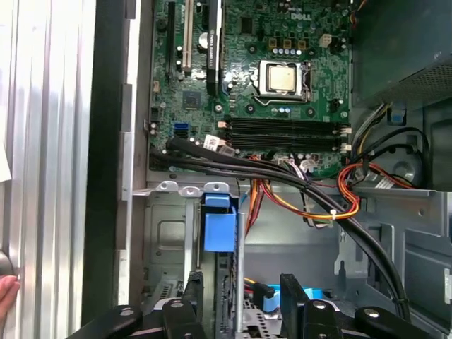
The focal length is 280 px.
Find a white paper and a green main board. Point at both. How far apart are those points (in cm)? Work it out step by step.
White paper: at (5, 173), depth: about 33.6 cm
Green main board: at (309, 19), depth: about 34.9 cm
Offset across the image: about 42.2 cm
Depth offset = 34.9 - 33.6 = 1.3 cm
Straight-line distance = sqrt(offset across the image^2 + depth offset^2) = sqrt(42.2^2 + 1.3^2) = 42.2 cm
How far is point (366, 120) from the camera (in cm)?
34.5
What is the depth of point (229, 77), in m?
0.342
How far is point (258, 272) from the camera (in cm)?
35.0
